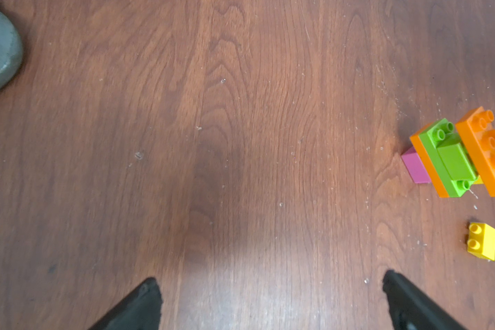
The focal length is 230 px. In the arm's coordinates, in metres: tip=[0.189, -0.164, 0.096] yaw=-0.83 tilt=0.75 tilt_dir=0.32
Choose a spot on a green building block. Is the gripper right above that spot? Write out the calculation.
Green building block: pixel (451, 149)
Spot straight below the gripper: (233, 244)
Gap right in the picture ≈ 0.179 m
Gap up in the picture ≈ 0.071 m
Picture right, in the arm's axes = (cos(yaw), sin(yaw)) = (cos(-0.83), sin(-0.83)) = (0.675, -0.738)
Picture up, in the arm's axes = (-sin(yaw), cos(yaw)) = (0.738, 0.675)
Move = gap right × picture right + gap up × picture up = 0.179 × (0.675, -0.738) + 0.071 × (0.738, 0.675) = (0.173, -0.084) m
Target = tip + move = (0.189, -0.164) + (0.173, -0.084) = (0.362, -0.248) m
Distance to move = √(0.173² + (-0.084)²) = 0.192 m
Lined up (within 0.02 m)? 0.192 ≥ 0.02, so no
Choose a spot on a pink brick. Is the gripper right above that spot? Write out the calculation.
Pink brick: pixel (411, 157)
Spot straight below the gripper: (233, 244)
Gap right in the picture ≈ 0.179 m
Gap up in the picture ≈ 0.070 m
Picture right, in the arm's axes = (cos(yaw), sin(yaw)) = (cos(-0.83), sin(-0.83)) = (0.675, -0.738)
Picture up, in the arm's axes = (-sin(yaw), cos(yaw)) = (0.738, 0.675)
Move = gap right × picture right + gap up × picture up = 0.179 × (0.675, -0.738) + 0.070 × (0.738, 0.675) = (0.172, -0.085) m
Target = tip + move = (0.189, -0.164) + (0.172, -0.085) = (0.361, -0.249) m
Distance to move = √(0.172² + (-0.085)²) = 0.192 m
Lined up (within 0.02 m)? 0.192 ≥ 0.02, so no
